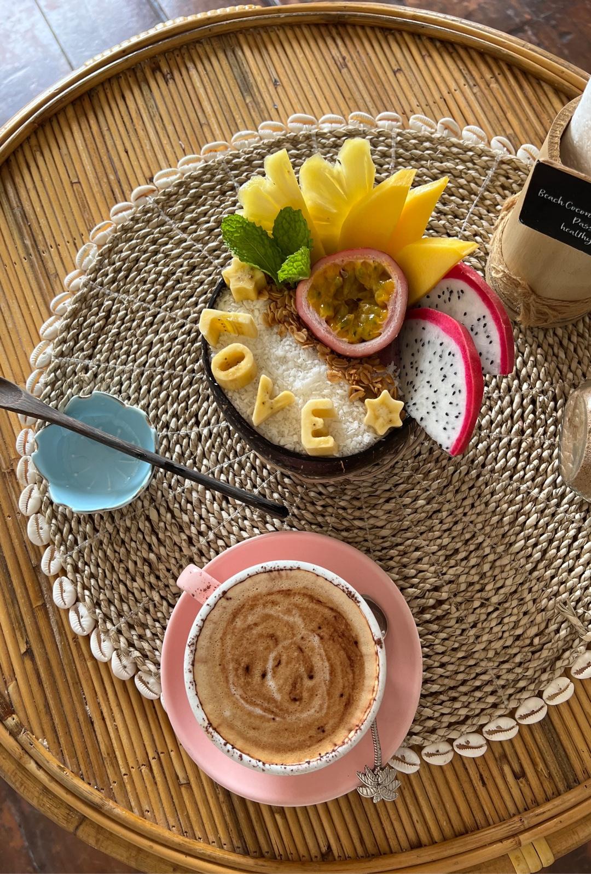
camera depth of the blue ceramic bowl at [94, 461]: 65 centimetres
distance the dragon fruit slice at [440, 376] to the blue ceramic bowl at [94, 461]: 22 centimetres
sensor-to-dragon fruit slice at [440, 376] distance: 56 centimetres
